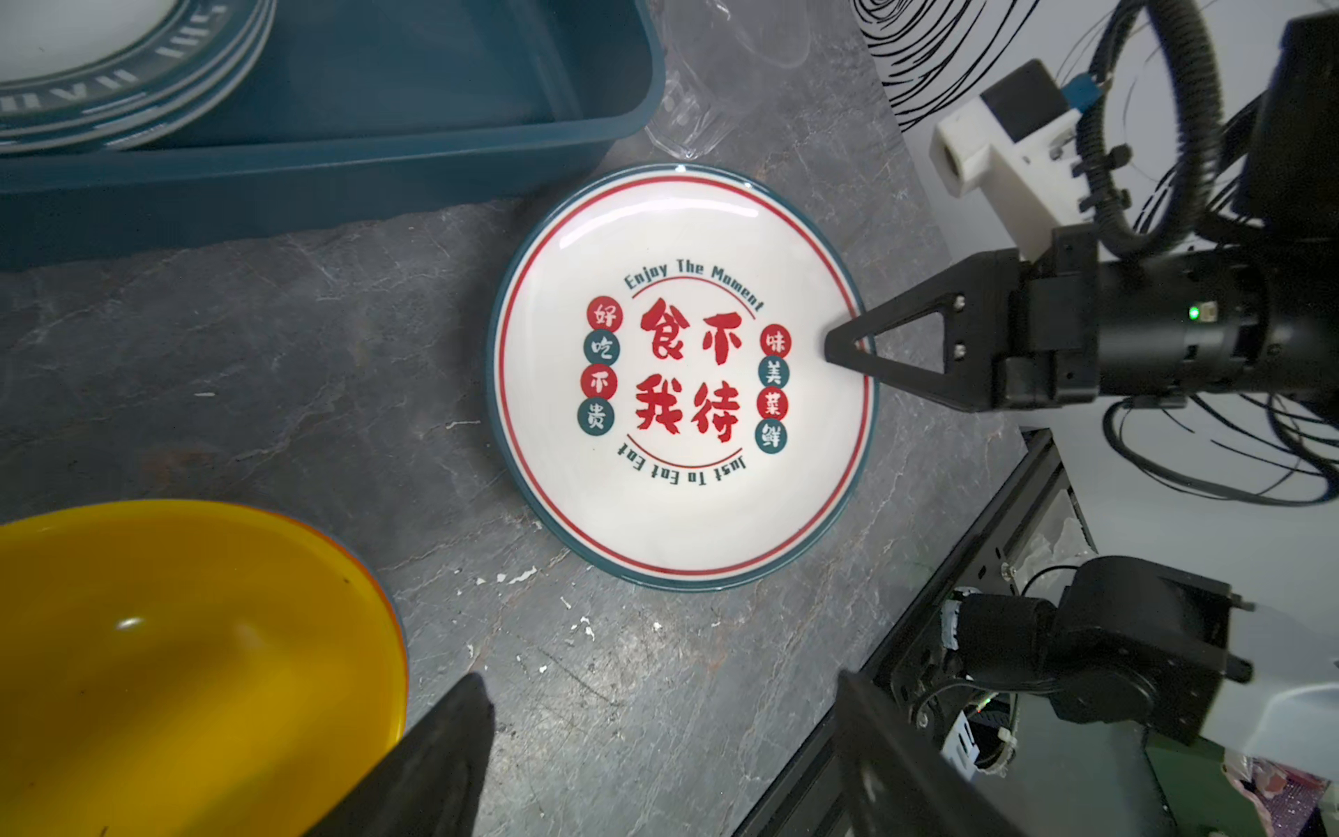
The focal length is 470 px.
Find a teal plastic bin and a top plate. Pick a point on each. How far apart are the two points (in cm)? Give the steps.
Teal plastic bin: at (402, 106), depth ≈ 23.2 cm
Top plate: at (681, 425), depth ≈ 24.4 cm
Difference across the image ≈ 20.4 cm
Depth difference = 24.4 − 23.2 = 1.2 cm
Total distance = √(difference across the image² + depth difference²) = √(20.4² + 1.2²) = 20.4 cm
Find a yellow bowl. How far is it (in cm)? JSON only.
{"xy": [206, 669], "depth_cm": 14.1}
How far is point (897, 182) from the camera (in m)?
0.481
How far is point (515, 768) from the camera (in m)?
0.207
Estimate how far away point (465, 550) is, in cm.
21.3
